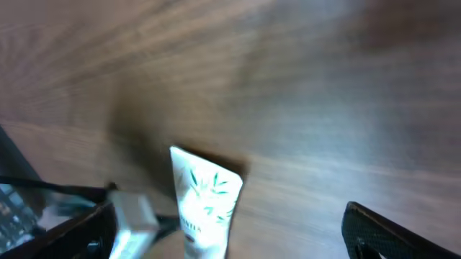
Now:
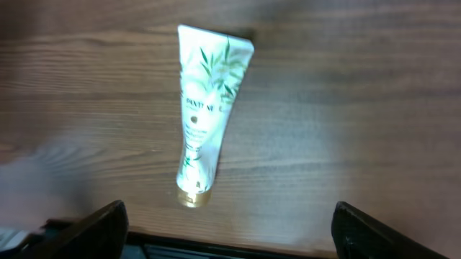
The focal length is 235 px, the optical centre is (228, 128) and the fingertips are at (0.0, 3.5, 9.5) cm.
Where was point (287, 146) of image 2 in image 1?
out of view
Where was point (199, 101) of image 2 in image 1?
[193, 223]
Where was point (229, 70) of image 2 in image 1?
[218, 198]
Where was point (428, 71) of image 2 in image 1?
out of view
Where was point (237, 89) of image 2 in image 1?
[229, 214]
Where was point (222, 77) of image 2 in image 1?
[212, 204]
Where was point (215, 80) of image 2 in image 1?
[205, 206]
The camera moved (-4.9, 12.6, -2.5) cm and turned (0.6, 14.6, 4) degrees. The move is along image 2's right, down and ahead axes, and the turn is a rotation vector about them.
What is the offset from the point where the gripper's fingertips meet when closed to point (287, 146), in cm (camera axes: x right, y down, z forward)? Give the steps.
Same point in image 1: out of view, so can't triangulate
Estimated depth ≈ 28.3 cm
Right of the camera = (x − centre x) × depth ÷ focal length = (287 − 228) × 28.3 ÷ 235 = 7.1 cm
Down from the camera = (y − centre y) × depth ÷ focal length = (146 − 128) × 28.3 ÷ 235 = 2.2 cm
From the fingertips = (right, down, depth) − fingertips = (7.1, 2.2, 28.3) − (0.0, 3.5, 9.5) = (7.1, -1.3, 18.8) cm
If I closed now, would that point be between the fingertips? no
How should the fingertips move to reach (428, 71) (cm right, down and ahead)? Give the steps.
Same point in image 1: out of view, so can't triangulate
Estimated depth ≈ 21.0 cm
Right of the camera ≈ 18.2 cm
Down from the camera ≈ -5.2 cm
From the fingertips = (right, down, depth) − fingertips = (18.2, -5.2, 21.0) − (0.0, 3.5, 9.5) = (18.2, -8.7, 11.5) cm
If I closed now, would that point be between the fingertips? no
